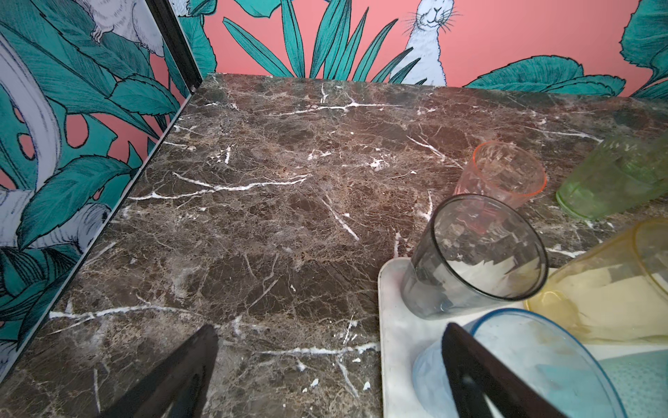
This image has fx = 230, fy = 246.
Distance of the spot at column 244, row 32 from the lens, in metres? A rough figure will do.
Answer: 0.50 m
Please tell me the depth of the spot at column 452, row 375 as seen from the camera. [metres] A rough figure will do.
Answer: 0.09 m
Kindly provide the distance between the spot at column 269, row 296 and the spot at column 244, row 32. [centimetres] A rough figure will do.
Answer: 51 cm
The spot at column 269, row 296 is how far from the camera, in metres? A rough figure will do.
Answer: 0.29 m
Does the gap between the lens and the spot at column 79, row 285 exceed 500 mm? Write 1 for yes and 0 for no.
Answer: 0
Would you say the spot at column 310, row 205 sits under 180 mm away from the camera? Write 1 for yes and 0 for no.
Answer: 0
